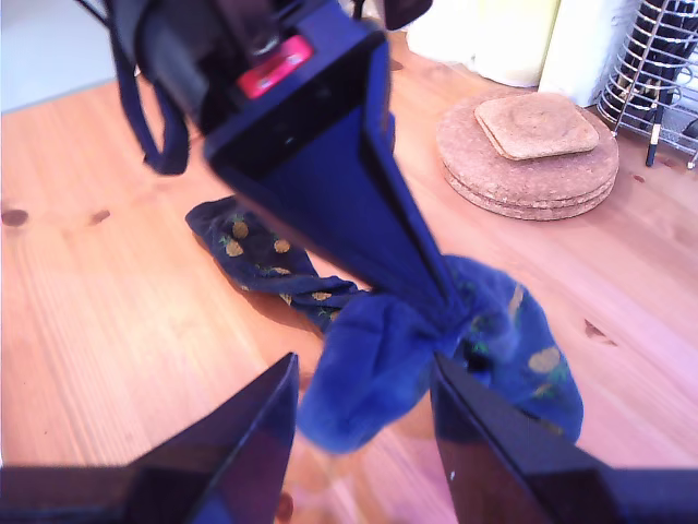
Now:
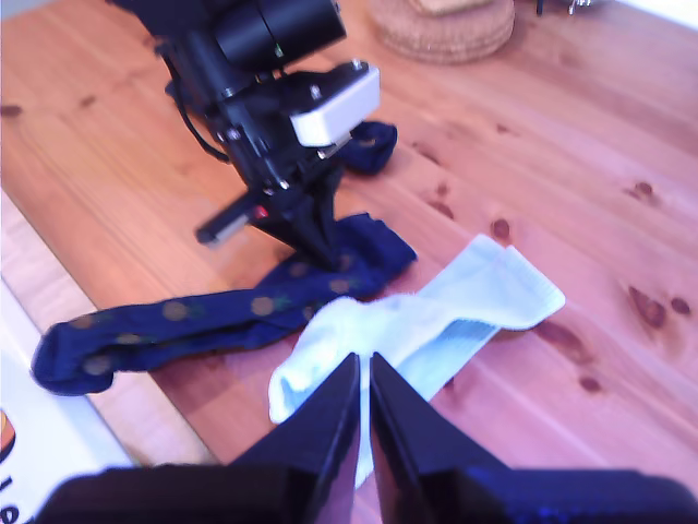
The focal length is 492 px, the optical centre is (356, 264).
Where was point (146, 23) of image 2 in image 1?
moved
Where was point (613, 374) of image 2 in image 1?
out of view
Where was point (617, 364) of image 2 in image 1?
out of view
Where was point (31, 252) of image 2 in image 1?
out of view
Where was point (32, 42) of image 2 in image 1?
[65, 131]
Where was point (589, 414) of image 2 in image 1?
out of view
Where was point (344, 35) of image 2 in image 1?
moved
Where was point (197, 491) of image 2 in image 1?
on the gripper
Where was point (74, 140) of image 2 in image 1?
[69, 266]
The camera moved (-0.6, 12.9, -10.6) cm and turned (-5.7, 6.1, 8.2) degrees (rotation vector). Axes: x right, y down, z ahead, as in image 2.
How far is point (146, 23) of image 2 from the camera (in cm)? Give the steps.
In image 1: it moved, so can't triangulate
Estimated depth ≈ 28.1 cm
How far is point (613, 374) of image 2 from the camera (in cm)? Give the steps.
In image 1: out of view, so can't triangulate
Estimated depth ≈ 36.0 cm
